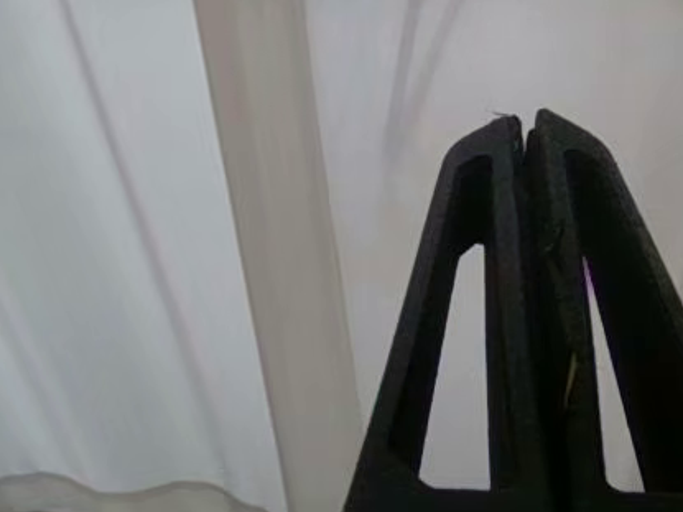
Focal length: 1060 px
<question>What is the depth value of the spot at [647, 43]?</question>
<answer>0.537 m</answer>
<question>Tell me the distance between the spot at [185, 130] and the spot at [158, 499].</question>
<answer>0.468 m</answer>
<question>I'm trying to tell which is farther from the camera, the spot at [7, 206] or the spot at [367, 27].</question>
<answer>the spot at [7, 206]</answer>
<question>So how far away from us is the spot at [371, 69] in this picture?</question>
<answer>0.580 m</answer>
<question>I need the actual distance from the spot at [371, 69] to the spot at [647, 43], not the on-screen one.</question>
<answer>0.149 m</answer>
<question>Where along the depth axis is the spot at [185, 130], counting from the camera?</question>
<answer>0.690 m</answer>
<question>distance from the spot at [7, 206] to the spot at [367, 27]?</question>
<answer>0.331 m</answer>
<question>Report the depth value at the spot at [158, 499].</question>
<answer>1.034 m</answer>
